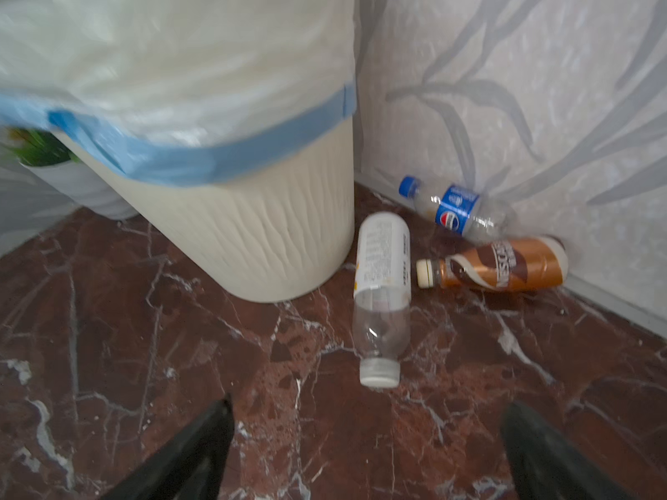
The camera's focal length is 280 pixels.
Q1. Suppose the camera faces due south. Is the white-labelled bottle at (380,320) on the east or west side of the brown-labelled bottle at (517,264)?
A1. east

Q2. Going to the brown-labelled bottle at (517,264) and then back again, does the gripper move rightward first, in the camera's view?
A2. yes

